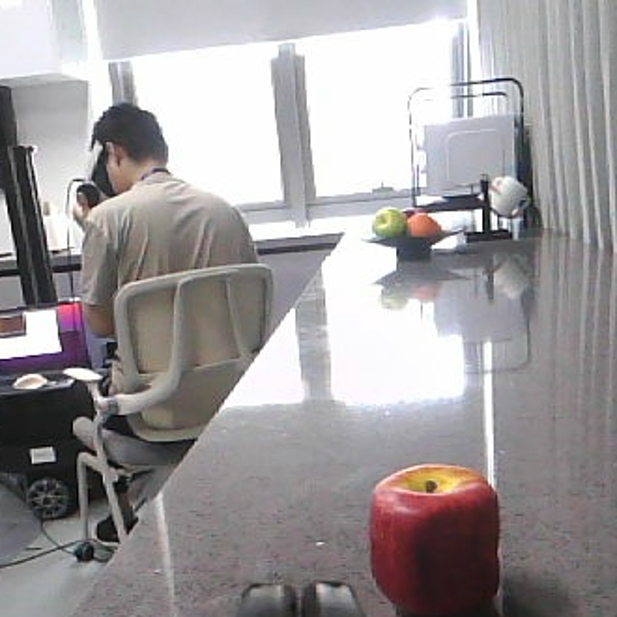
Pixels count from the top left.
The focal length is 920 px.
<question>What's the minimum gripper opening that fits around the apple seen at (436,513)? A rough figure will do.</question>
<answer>Probably around 0.06m.</answer>
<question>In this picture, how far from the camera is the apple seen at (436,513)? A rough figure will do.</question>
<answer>Somewhere near 0.42m.</answer>
